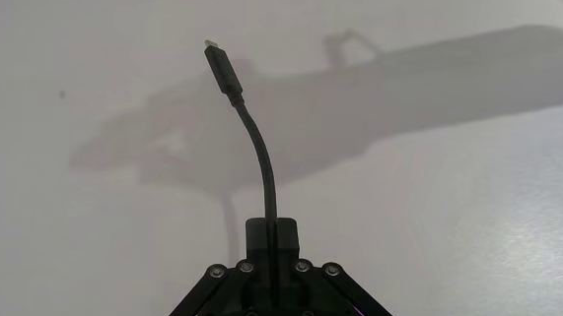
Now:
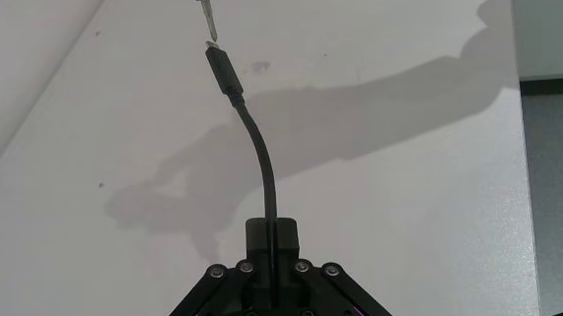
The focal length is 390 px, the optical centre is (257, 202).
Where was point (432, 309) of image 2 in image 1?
[461, 299]
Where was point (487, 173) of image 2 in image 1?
[540, 154]
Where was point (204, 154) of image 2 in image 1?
[207, 79]
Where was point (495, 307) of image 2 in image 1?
[534, 307]
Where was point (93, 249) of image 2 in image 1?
[56, 171]
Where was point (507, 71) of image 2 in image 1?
out of view
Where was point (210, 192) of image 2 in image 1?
[209, 124]
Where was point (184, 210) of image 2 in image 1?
[176, 141]
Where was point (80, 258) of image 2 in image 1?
[39, 179]
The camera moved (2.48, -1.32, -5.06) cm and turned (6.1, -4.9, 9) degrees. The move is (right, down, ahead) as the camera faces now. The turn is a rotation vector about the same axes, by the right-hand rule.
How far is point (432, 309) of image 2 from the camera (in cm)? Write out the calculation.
In image 1: (461, 299)
Lens distortion: small
With the camera's turn undone = (461, 299) rotated by (-6.1, 4.9, -9) degrees = (530, 312)
Parallax in x = 530 − 432 = 98 px
Pixels from centre = 530 − 257 = 273 px
Depth = (focal length × move right − pixels from centre × move ahead) / parallax = (390 × 2.48 − 273 × (-5.06)) / 98 = (967.2 − (-1381.38)) / 98 = 2348.58 / 98 = 24.0 cm
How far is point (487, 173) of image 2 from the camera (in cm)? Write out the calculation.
In image 1: (540, 154)
Lens distortion: small
With the camera's turn undone = (540, 154) rotated by (-6.1, 4.9, -9) degrees = (581, 145)
Parallax in x = 581 − 487 = 94 px
Pixels from centre = 581 − 257 = 324 px
Depth = (focal length × move right − pixels from centre × move ahead) / parallax = (390 × 2.48 − 324 × (-5.06)) / 94 = (967.2 − (-1639.44)) / 94 = 2606.64 / 94 = 27.7 cm
